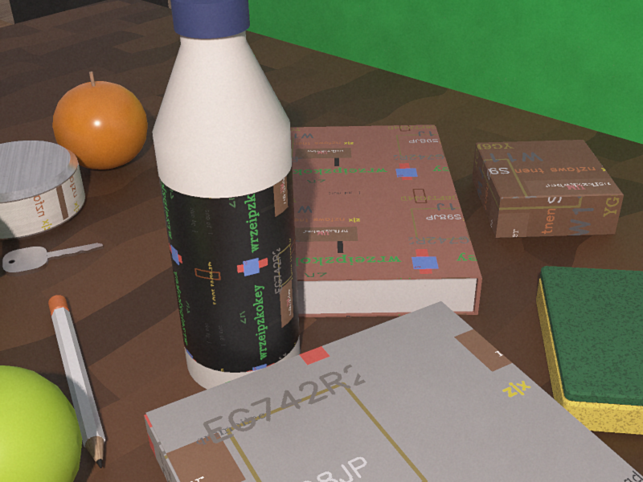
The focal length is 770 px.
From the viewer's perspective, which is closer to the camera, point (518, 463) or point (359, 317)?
point (518, 463)

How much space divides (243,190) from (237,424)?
0.101m

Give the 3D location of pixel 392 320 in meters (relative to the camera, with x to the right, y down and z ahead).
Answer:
(0.036, 0.040, 0.388)

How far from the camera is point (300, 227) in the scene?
0.454 metres

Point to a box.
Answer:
(545, 189)

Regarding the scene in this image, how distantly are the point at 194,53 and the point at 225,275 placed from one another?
0.313 ft

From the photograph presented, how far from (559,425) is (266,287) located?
5.47 inches

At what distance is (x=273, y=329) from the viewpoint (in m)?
0.359

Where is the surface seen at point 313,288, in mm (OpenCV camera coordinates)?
(-5, 26, 415)

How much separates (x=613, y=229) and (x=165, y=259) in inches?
11.07

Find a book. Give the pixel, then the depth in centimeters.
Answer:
(378, 223), 45.6 centimeters

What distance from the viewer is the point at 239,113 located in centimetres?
30.3

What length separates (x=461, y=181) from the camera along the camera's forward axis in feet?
1.811

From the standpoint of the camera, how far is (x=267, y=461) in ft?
1.027

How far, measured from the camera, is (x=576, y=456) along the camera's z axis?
0.312 metres

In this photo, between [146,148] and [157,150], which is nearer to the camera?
[157,150]

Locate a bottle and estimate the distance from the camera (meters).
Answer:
(227, 198), 0.314 meters

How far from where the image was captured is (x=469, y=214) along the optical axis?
0.513 m

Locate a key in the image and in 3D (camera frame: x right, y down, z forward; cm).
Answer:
(38,258), at (-17.3, 1.1, 47.2)

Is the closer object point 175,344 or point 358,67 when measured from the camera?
point 175,344

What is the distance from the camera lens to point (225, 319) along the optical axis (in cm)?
34.8
